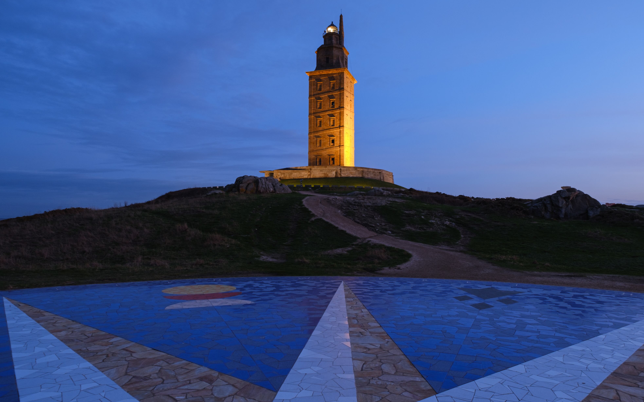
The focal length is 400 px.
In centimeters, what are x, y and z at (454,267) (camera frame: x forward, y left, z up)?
(1841, -618, -307)

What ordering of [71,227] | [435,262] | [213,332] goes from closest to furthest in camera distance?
1. [213,332]
2. [435,262]
3. [71,227]

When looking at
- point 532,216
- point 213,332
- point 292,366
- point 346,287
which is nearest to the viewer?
point 292,366

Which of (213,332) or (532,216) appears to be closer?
(213,332)

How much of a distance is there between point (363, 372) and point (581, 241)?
2525 centimetres

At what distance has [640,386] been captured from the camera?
16.4 feet

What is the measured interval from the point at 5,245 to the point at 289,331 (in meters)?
21.6

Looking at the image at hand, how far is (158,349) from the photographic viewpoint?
672 centimetres

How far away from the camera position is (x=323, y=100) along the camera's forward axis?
227 ft

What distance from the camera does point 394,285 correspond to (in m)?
13.5

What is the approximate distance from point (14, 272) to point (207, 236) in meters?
9.67

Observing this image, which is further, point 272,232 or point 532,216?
point 532,216

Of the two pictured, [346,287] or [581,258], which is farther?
[581,258]

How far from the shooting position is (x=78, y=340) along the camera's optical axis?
7.23 metres

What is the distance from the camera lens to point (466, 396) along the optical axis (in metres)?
4.81

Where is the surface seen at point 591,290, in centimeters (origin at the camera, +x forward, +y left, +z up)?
(1274, -881, -291)

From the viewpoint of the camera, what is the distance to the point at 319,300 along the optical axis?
1086cm

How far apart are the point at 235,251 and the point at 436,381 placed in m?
18.2

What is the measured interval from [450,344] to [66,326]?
24.0 ft

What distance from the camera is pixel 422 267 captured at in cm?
1840

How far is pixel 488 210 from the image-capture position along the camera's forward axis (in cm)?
3572

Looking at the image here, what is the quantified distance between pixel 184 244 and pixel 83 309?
14.3 meters

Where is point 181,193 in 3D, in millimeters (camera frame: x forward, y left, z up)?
(49603, 16832, 888)
